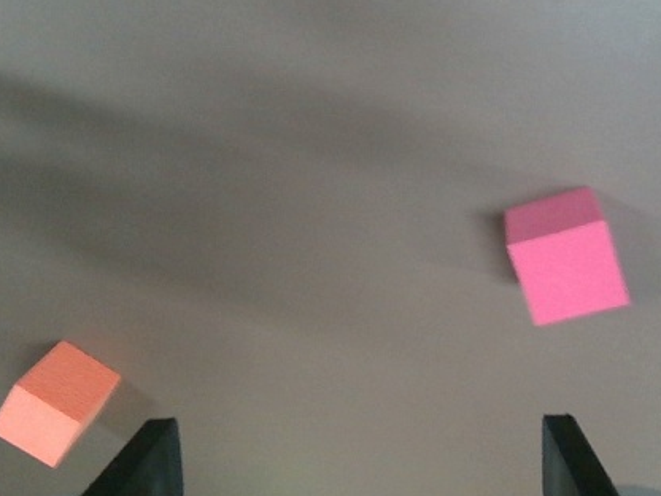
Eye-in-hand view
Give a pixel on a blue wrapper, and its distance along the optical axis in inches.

blue wrapper not visible

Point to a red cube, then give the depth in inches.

column 564, row 258, 14 inches

